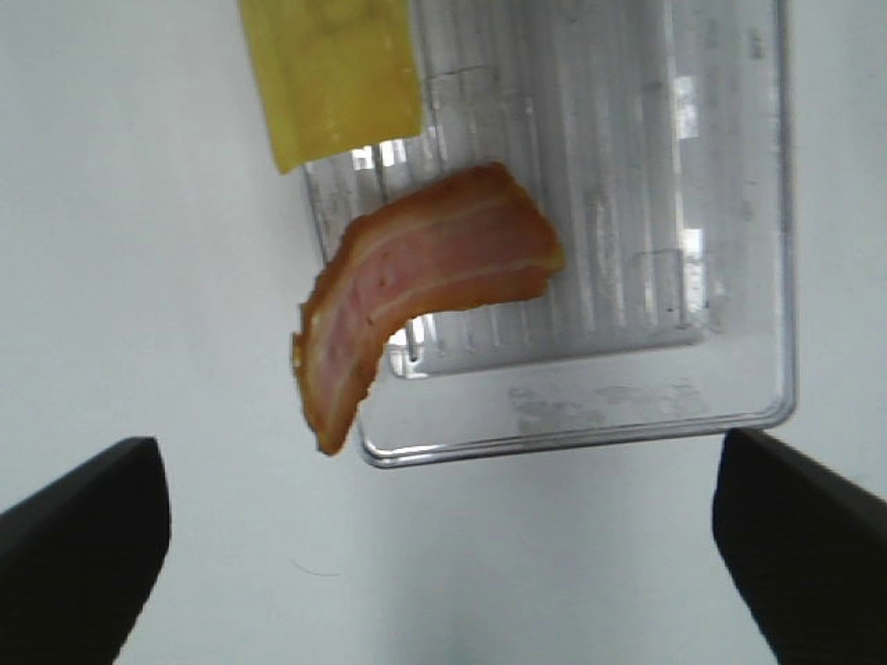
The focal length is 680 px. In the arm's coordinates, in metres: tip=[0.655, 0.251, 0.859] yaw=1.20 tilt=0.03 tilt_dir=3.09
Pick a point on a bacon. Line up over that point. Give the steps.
Bacon: at (466, 243)
Spot straight below the gripper: (438, 274)
Gap right in the image ~ 0.010 m
Gap up in the image ~ 0.011 m
Image right, in the arm's axes = (cos(yaw), sin(yaw)) = (cos(1.20), sin(1.20)) = (0.362, 0.932)
Image up, in the arm's axes = (-sin(yaw), cos(yaw)) = (-0.932, 0.362)
Move = gap right * image right + gap up * image up = 0.010 * (0.362, 0.932) + 0.011 * (-0.932, 0.362) = (-0.007, 0.013) m
Goal = tip + move = (0.655, 0.251) + (-0.007, 0.013) = (0.648, 0.264) m
Length of the move = sqrt((-0.007)**2 + 0.013**2) = 0.015 m
Lined up before the move (within 0.02 m)? 0.015 < 0.02, so yes
